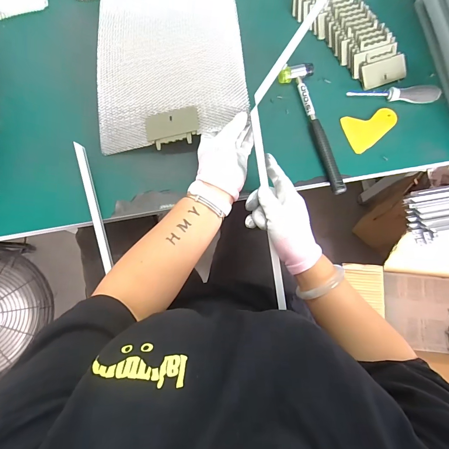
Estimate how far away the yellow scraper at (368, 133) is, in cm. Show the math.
Endpoints: (346, 138), (397, 114)
True size: about 9.9 cm
Size in the image = sqrt((397 - 346)^2 + (138 - 114)^2) = 56 px
Focal length: about 290 px
Distance from the camera = focal length * true size / size in the image = 290 * 9.9 / 56 = 51.3 cm
